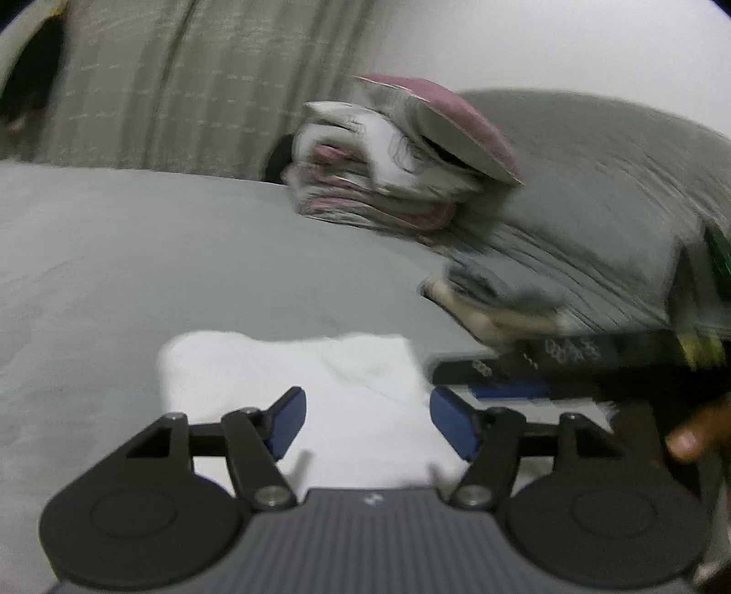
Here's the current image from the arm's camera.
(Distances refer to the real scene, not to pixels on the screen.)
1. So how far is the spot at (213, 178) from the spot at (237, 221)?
Around 67.3 centimeters
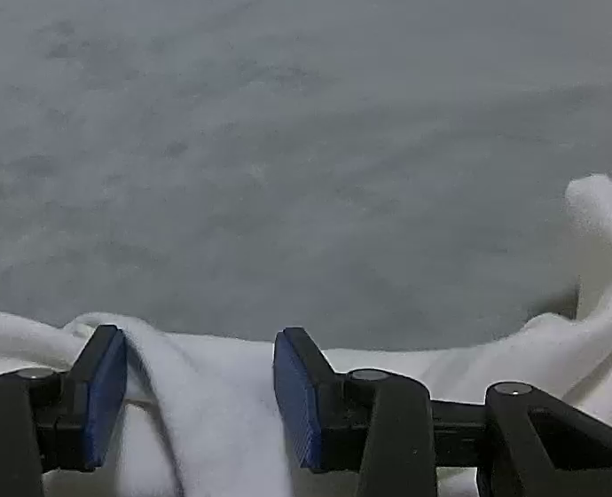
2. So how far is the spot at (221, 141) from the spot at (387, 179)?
Around 6.7 centimeters
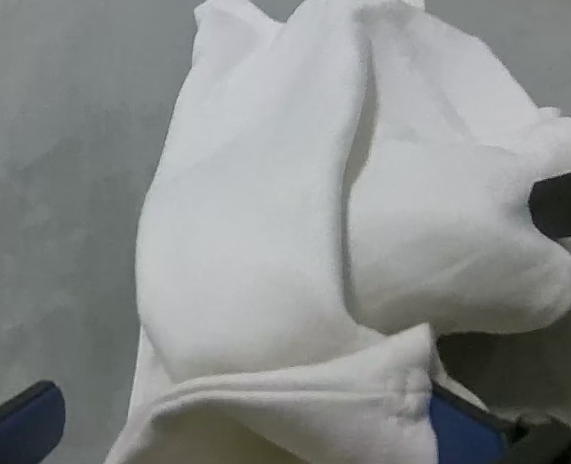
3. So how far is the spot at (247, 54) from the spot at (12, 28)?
Around 24.3 centimeters
